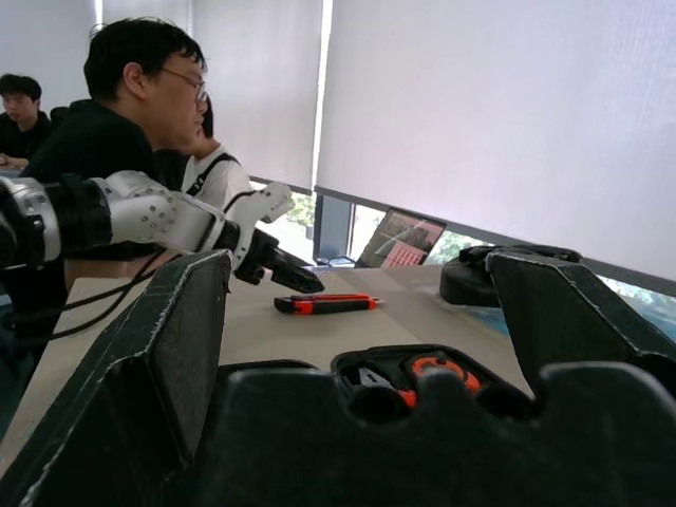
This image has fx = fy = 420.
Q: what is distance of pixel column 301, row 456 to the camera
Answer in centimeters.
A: Pixel column 301, row 456 sits about 4 cm away.
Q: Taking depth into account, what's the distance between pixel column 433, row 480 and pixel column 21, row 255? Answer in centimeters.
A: I'd say 36 cm.
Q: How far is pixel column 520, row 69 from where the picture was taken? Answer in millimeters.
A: Its depth is about 942 mm.
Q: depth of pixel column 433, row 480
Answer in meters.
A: The camera is 0.04 m from pixel column 433, row 480.
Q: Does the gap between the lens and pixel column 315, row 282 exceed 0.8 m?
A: No.
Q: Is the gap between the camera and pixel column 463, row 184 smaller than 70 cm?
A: No.
